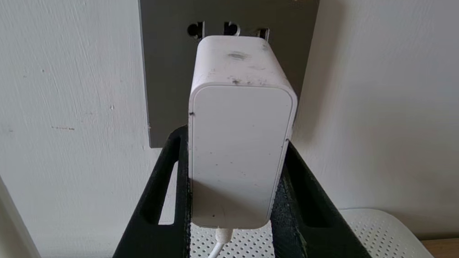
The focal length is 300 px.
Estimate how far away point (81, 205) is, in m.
0.211
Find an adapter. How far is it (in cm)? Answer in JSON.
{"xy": [240, 117], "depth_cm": 8.5}
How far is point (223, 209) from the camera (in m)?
0.105
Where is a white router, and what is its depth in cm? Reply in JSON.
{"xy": [389, 249], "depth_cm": 21.2}
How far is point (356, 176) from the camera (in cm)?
22.3
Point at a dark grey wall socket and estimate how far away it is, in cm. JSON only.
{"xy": [164, 72], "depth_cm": 15.6}
